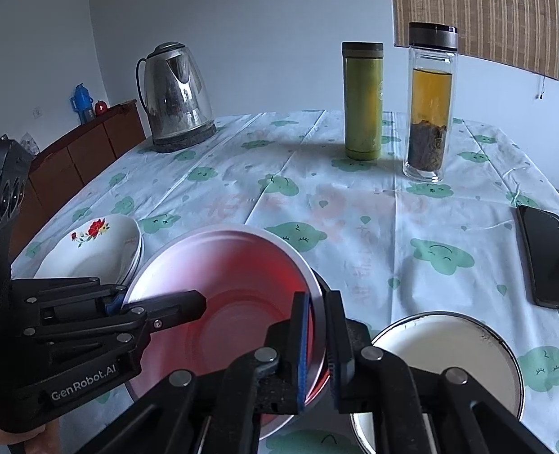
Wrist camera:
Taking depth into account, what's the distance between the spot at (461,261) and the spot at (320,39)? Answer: Approximately 64.9 inches.
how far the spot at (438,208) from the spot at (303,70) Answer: Approximately 62.4 inches.
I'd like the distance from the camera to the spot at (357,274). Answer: Approximately 9.5 inches.
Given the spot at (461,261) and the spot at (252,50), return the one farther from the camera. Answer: The spot at (252,50).
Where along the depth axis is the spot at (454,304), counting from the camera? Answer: Approximately 7.6 inches.
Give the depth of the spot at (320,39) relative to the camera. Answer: Approximately 54.5 inches.
